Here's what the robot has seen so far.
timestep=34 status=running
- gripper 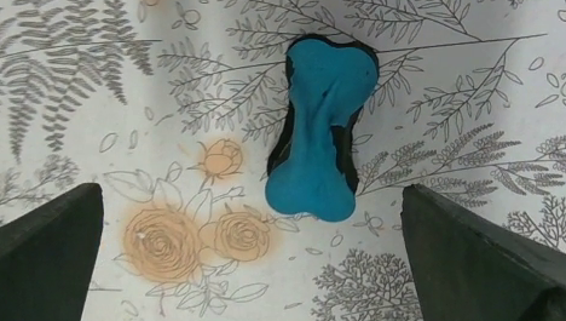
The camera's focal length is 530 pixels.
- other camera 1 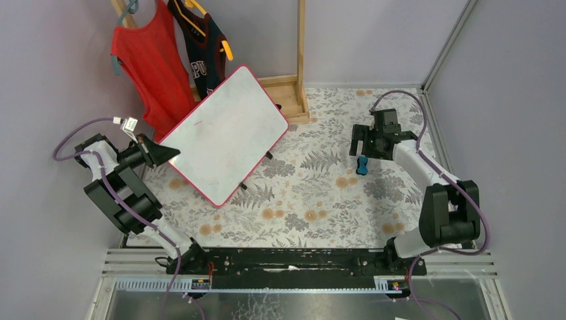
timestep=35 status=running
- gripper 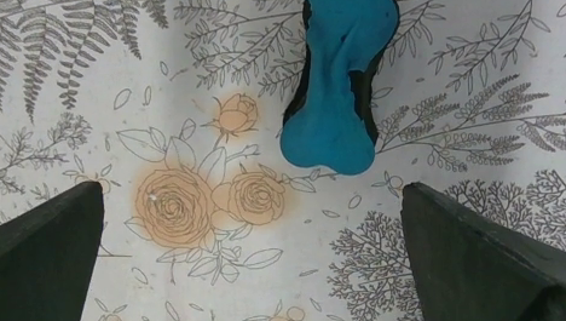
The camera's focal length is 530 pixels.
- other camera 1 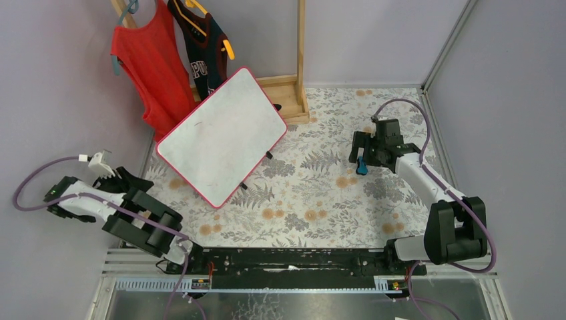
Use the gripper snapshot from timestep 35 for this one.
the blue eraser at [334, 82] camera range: 199 mm.
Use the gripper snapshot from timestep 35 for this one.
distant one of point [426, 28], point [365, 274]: Point [365, 274].
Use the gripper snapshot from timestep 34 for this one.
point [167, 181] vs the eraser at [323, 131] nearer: The eraser at [323, 131].
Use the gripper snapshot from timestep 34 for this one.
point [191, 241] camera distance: 257 mm.
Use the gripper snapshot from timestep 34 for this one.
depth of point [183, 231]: 255 mm.
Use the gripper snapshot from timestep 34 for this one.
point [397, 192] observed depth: 236 mm.
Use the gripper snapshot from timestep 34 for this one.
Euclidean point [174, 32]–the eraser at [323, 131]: 79 mm.
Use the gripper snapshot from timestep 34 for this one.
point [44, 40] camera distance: 231 mm.
